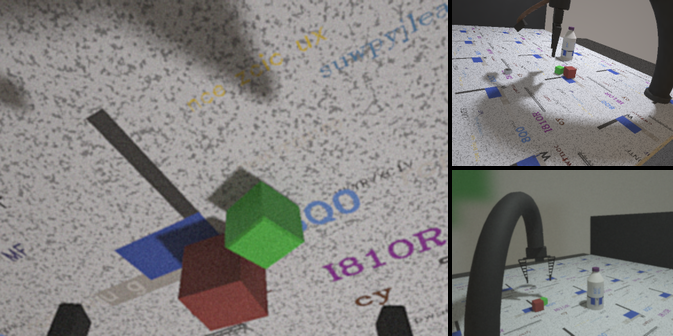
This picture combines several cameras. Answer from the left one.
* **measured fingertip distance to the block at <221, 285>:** 81 millimeters
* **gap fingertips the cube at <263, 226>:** 68 millimeters
